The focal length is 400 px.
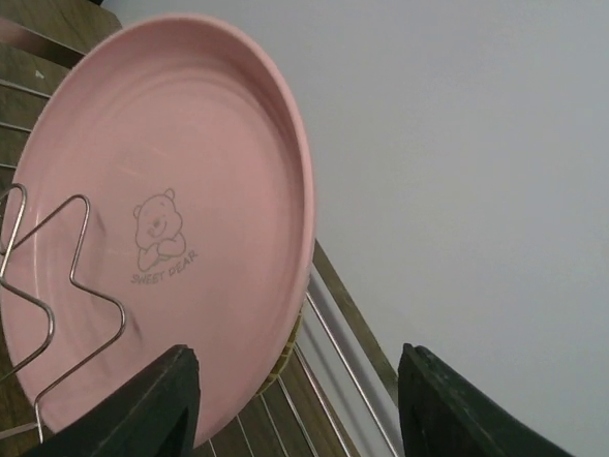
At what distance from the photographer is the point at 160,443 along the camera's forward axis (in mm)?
75

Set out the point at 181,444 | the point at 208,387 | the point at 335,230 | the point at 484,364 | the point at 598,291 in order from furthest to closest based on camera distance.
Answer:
the point at 335,230
the point at 484,364
the point at 598,291
the point at 208,387
the point at 181,444

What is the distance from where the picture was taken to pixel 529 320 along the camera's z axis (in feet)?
0.99

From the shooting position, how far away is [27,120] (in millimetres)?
330

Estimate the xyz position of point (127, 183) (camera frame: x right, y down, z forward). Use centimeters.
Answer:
(-9.5, -2.4, 21.3)

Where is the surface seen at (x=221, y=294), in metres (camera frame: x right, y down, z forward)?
(-0.036, 0.028, 0.173)

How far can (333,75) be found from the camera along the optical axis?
0.39 m

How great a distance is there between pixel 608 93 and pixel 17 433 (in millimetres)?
407

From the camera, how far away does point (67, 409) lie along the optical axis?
7.21 inches

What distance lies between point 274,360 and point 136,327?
0.275ft

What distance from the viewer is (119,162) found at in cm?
21.7

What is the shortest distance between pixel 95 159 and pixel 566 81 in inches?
12.45

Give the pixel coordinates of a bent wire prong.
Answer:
(36,298)

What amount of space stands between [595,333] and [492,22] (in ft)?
0.79

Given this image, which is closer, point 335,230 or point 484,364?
point 484,364

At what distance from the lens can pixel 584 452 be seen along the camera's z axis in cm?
28.6

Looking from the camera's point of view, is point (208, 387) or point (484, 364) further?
point (484, 364)

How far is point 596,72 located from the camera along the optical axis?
27.8cm
